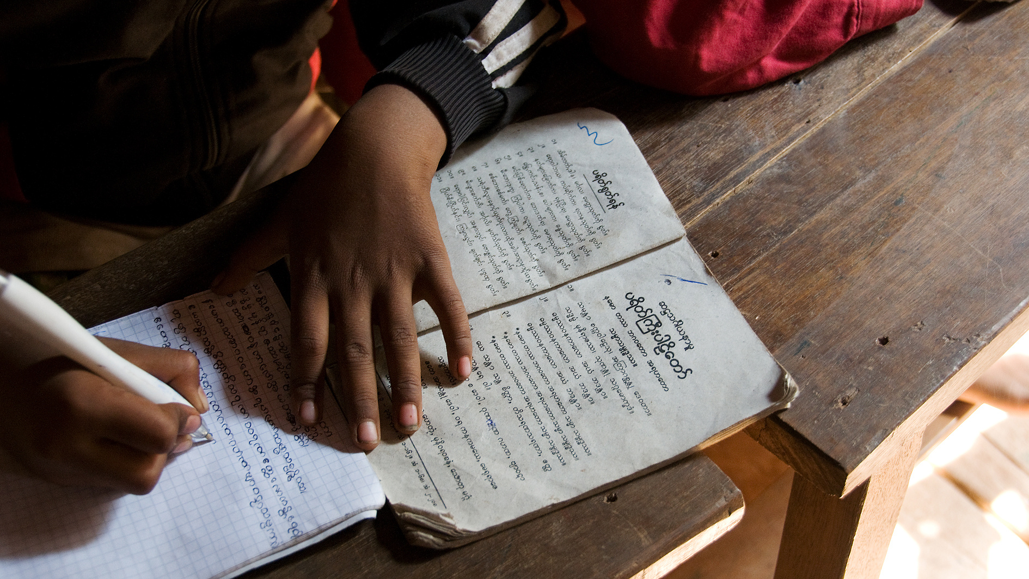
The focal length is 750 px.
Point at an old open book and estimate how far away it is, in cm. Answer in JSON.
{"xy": [566, 335], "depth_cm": 36.4}
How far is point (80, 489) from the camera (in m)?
0.31
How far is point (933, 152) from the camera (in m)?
0.42
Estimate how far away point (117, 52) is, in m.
0.47
